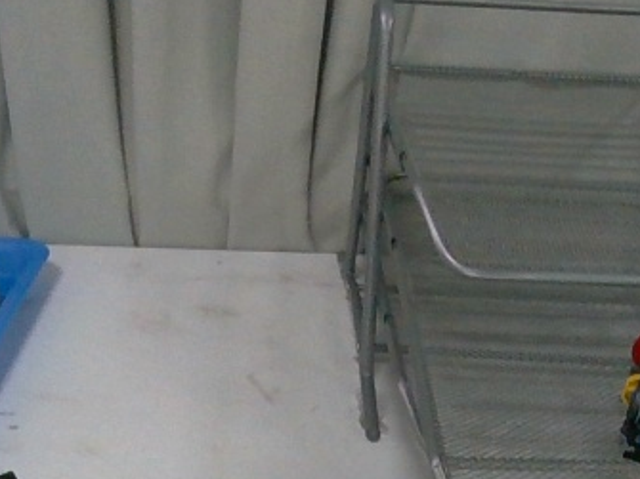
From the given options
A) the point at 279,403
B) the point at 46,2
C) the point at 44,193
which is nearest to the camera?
the point at 279,403

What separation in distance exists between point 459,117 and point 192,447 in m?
0.372

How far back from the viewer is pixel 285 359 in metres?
0.588

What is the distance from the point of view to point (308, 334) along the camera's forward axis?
24.68 inches

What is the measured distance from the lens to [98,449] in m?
0.478

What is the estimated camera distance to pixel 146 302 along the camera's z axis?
25.92 inches

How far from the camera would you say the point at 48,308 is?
640 millimetres

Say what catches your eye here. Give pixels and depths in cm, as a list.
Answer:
- pale grey curtain (25, 44): 63.1 cm

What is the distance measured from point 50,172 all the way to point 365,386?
0.359m

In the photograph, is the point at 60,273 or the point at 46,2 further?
the point at 60,273

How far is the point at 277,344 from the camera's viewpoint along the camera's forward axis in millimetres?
608

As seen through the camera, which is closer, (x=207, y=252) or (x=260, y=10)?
(x=260, y=10)

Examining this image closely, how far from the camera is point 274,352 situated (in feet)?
1.965

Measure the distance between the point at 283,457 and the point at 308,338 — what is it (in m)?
0.150

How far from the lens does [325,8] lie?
2.095 feet

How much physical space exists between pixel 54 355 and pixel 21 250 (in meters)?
0.154

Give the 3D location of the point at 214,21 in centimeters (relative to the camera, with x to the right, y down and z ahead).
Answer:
(-8.7, -17.7, 64.3)

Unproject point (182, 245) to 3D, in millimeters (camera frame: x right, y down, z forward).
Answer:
(-136, 6, 746)
